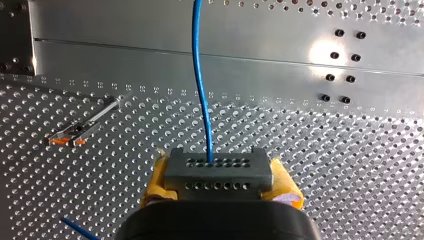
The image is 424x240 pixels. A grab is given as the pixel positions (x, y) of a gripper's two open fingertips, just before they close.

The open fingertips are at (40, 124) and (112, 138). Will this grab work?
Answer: Yes

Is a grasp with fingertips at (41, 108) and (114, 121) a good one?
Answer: No

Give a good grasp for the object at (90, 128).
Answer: [[72, 112], [80, 149]]

